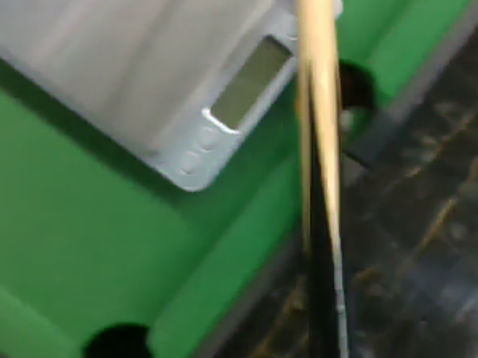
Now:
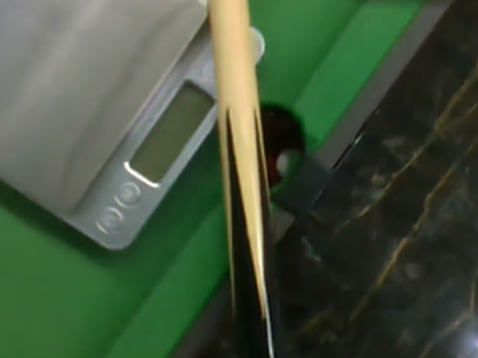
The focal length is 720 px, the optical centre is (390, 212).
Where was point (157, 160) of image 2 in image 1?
[235, 109]
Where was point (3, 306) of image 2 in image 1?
[82, 242]
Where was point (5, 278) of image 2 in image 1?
[84, 216]
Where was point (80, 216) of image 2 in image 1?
[160, 158]
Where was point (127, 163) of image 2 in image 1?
[207, 111]
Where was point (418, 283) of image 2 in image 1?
[462, 243]
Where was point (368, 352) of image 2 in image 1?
[413, 307]
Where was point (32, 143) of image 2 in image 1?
[119, 86]
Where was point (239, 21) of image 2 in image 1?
out of view
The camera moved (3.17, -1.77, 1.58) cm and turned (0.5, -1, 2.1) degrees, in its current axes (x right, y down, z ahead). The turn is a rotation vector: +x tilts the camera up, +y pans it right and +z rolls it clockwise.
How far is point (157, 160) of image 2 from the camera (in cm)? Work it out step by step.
In image 1: (235, 109)
Lens distortion: small
Without the rotation = (235, 109) rotated by (-0.5, 1, -2.1) degrees = (245, 121)
Shift in x = 245 - 157 = 88 px
Pixels from centre = 245 - 390 = -145 px
Depth = (focal length * move right - pixels from centre * move ahead) / shift = (720 * 3.17 - (-145) * 1.58) / 88 = (2282.4 - (-229.1)) / 88 = 2511.5 / 88 = 28.5 cm
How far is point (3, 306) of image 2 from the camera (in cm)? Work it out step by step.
In image 1: (82, 242)
Lens distortion: small
Without the rotation = (82, 242) rotated by (-0.5, 1, -2.1) degrees = (98, 259)
Shift in x = 98 - 3 = 95 px
Pixels from centre = 98 - 390 = -292 px
Depth = (focal length * move right - pixels from centre * move ahead) / shift = (720 * 3.17 - (-292) * 1.58) / 95 = (2282.4 - (-461.36)) / 95 = 2743.76 / 95 = 28.9 cm
